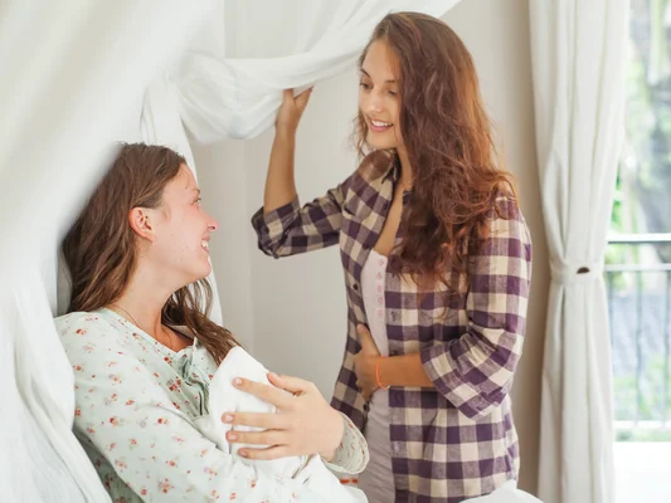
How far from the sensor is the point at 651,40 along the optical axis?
8.17 ft

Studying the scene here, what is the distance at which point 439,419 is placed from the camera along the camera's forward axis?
1.63 m

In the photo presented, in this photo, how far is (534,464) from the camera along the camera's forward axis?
8.10 feet

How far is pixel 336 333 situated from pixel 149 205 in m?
1.30

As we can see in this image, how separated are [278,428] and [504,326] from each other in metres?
0.62

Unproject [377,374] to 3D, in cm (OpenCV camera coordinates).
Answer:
(9, 25, 163)

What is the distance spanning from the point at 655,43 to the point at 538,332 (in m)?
0.98

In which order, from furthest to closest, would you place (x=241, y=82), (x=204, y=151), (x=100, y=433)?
(x=204, y=151), (x=241, y=82), (x=100, y=433)

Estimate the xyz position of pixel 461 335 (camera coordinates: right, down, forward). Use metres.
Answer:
(0.26, 0.17, 1.63)

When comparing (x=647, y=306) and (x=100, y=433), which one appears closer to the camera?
(x=100, y=433)

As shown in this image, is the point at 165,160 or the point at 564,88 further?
the point at 564,88

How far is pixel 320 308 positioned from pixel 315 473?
1.29m

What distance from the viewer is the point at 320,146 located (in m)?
2.41

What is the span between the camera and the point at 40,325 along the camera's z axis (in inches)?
34.8

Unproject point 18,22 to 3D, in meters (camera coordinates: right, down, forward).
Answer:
(-0.23, -0.17, 0.58)

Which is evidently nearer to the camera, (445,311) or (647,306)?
(445,311)

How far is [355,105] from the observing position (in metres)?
2.39

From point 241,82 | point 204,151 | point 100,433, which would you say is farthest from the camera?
point 204,151

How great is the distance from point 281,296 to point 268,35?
105cm

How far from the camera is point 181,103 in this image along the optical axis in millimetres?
1592

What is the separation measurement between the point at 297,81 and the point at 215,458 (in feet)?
2.84

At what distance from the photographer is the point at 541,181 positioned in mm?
2308

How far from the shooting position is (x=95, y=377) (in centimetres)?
103
